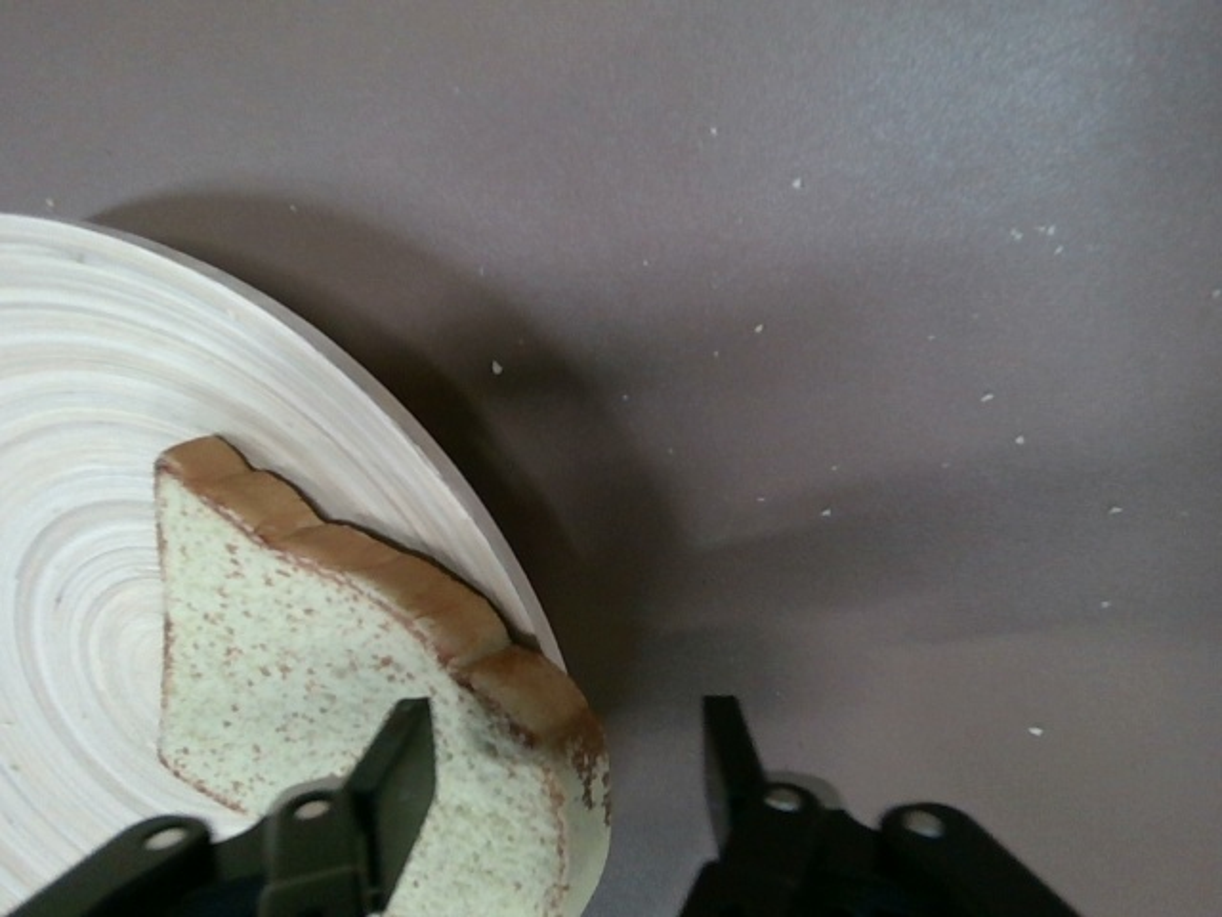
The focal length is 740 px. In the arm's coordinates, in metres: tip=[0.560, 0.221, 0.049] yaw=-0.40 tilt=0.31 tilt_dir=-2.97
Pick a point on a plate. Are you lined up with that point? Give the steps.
Plate: pixel (113, 421)
Spot straight below the gripper: (566, 730)
Error right in the picture ≈ -0.142 m
Error up in the picture ≈ 0.058 m
Picture right, in the arm's axes = (cos(yaw), sin(yaw)) = (cos(-0.40), sin(-0.40)) = (0.921, -0.389)
Picture up, in the arm's axes = (-sin(yaw), cos(yaw)) = (0.389, 0.921)
Move = error right * picture right + error up * picture up = -0.142 * (0.921, -0.389) + 0.058 * (0.389, 0.921) = (-0.108, 0.109) m
Goal = tip + move = (0.560, 0.221) + (-0.108, 0.109) = (0.452, 0.330) m
Length of the move = sqrt((-0.108)^2 + 0.109^2) = 0.153 m
Lined up (within 0.02 m)? 0.153 >= 0.02, so no
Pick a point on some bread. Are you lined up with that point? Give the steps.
Bread: pixel (289, 612)
Spot straight below the gripper: (566, 730)
Error right in the picture ≈ -0.073 m
Error up in the picture ≈ 0.018 m
Picture right, in the arm's axes = (cos(yaw), sin(yaw)) = (cos(-0.40), sin(-0.40)) = (0.921, -0.389)
Picture up, in the arm's axes = (-sin(yaw), cos(yaw)) = (0.389, 0.921)
Move = error right * picture right + error up * picture up = -0.073 * (0.921, -0.389) + 0.018 * (0.389, 0.921) = (-0.060, 0.045) m
Goal = tip + move = (0.560, 0.221) + (-0.060, 0.045) = (0.500, 0.266) m
Length of the move = sqrt((-0.060)^2 + 0.045^2) = 0.075 m
Lined up (within 0.02 m)? 0.075 >= 0.02, so no
